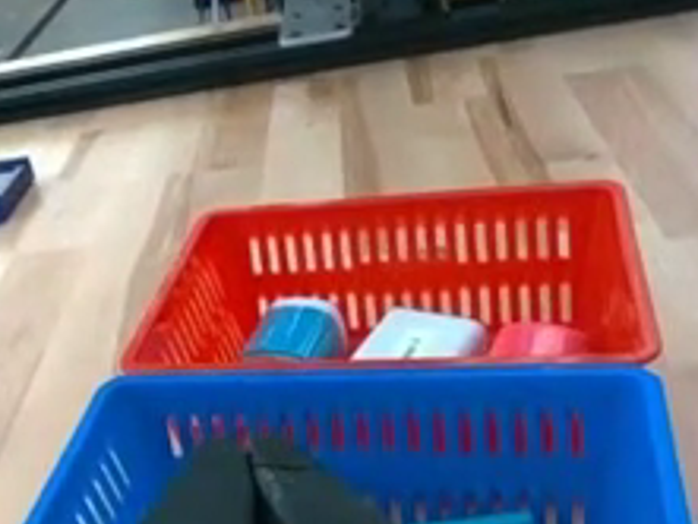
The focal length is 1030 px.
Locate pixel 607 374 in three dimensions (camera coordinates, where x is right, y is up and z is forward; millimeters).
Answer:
(64, -29, 277)

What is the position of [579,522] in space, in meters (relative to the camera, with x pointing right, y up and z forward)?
(0.061, -0.071, 0.294)

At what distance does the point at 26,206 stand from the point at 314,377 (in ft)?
1.13

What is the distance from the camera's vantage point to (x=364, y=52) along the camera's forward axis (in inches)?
28.26

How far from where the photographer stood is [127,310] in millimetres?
456

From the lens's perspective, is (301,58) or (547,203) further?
(301,58)

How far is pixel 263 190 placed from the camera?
0.55 m

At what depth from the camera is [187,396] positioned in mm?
296

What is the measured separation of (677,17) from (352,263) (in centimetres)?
39.6

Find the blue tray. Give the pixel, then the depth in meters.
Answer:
[649, 494], 0.247 meters

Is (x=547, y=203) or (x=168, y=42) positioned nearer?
(x=547, y=203)

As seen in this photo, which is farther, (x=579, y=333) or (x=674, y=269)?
(x=674, y=269)

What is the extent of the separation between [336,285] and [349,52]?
355 millimetres

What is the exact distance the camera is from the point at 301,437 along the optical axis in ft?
0.97

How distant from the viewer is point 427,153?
56.9cm

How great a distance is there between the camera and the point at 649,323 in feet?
0.96

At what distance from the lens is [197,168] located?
0.59 meters

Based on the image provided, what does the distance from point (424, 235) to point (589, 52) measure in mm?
322
